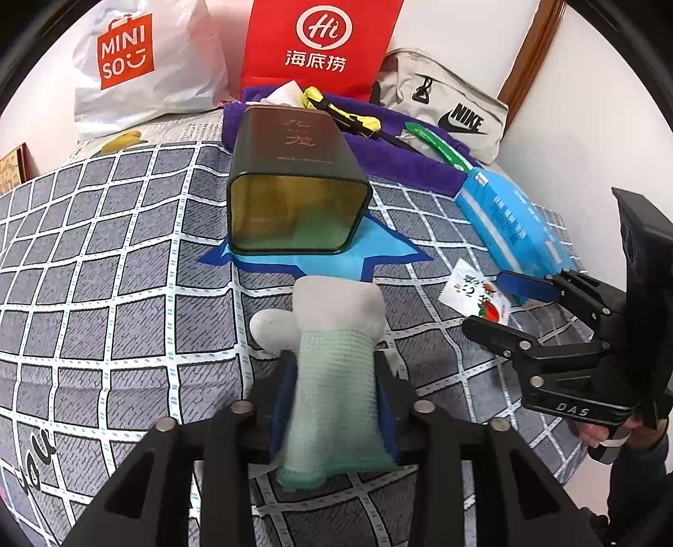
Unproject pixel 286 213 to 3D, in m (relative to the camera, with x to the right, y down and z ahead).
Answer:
(-0.026, -0.044, 0.140)

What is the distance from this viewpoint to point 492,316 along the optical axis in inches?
7.10

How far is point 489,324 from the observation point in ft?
0.469

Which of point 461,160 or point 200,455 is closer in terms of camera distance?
point 200,455

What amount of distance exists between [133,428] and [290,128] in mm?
196

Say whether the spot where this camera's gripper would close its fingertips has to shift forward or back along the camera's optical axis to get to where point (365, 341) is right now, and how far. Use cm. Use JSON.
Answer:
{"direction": "back", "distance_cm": 2.4}

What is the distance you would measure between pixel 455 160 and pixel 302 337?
34.8 centimetres

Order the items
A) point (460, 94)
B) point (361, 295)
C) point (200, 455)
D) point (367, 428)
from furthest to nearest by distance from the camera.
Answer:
point (460, 94) > point (361, 295) > point (367, 428) > point (200, 455)

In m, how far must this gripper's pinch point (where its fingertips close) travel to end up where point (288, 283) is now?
0.054

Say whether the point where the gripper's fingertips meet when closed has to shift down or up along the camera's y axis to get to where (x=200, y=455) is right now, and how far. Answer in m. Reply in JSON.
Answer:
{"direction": "down", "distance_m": 0.017}

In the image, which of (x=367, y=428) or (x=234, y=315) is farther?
(x=234, y=315)

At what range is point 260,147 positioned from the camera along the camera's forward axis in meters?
0.125

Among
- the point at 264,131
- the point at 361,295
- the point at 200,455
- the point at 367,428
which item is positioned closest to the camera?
the point at 200,455

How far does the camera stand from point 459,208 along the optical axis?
0.898 feet

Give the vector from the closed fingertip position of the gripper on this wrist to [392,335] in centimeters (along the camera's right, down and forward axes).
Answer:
(3.6, -0.9, 1.8)

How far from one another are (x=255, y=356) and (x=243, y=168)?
94 mm

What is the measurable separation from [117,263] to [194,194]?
0.076m

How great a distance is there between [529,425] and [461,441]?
0.145 metres

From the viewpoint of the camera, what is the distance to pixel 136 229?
0.462ft

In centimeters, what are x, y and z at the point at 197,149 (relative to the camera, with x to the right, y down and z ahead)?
(-12.4, -13.2, 18.9)

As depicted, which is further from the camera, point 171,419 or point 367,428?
point 367,428

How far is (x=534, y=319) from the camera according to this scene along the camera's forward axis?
19.6 cm

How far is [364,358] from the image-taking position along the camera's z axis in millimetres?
102

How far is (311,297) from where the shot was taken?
11.9 centimetres

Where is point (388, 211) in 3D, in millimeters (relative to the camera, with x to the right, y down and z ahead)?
(51, -73, 220)

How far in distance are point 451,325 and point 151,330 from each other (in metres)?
0.186

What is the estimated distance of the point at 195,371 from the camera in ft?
0.349
